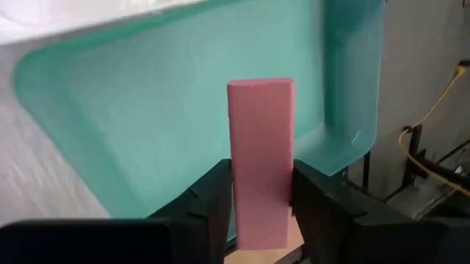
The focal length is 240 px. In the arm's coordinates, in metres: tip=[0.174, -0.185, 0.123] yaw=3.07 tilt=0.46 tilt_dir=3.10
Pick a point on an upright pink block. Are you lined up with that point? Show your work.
Upright pink block: pixel (260, 158)
Spot straight below the gripper: (257, 172)
Gap right in the image ≈ -0.005 m
Gap up in the image ≈ 0.013 m
Image right, in the arm's axes = (cos(yaw), sin(yaw)) = (cos(3.07), sin(3.07)) = (-0.997, 0.072)
Image up, in the arm's axes = (-sin(yaw), cos(yaw)) = (-0.072, -0.997)
Move = gap right × image right + gap up × image up = -0.005 × (-0.997, 0.072) + 0.013 × (-0.072, -0.997) = (0.004, -0.013) m
Target = tip + move = (0.174, -0.185) + (0.004, -0.013) = (0.178, -0.198) m
Length of the move = √(0.004² + (-0.013)²) = 0.014 m
Lined up (within 0.02 m)? 0.014 < 0.02, so yes
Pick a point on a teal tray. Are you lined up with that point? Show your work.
Teal tray: pixel (147, 125)
Spot straight below the gripper: (257, 172)
Gap right in the image ≈ -0.032 m
Gap up in the image ≈ -0.010 m (measured in the arm's xy plane; from this camera angle, the point appears above the landing spot)
Image right, in the arm's axes = (cos(yaw), sin(yaw)) = (cos(3.07), sin(3.07)) = (-0.997, 0.072)
Image up, in the arm's axes = (-sin(yaw), cos(yaw)) = (-0.072, -0.997)
Move = gap right × image right + gap up × image up = -0.032 × (-0.997, 0.072) + (-0.010) × (-0.072, -0.997) = (0.033, 0.008) m
Target = tip + move = (0.174, -0.185) + (0.033, 0.008) = (0.207, -0.177) m
Length of the move = √(0.033² + 0.008²) = 0.034 m
Lined up (within 0.02 m)? 0.034 ≥ 0.02, so no
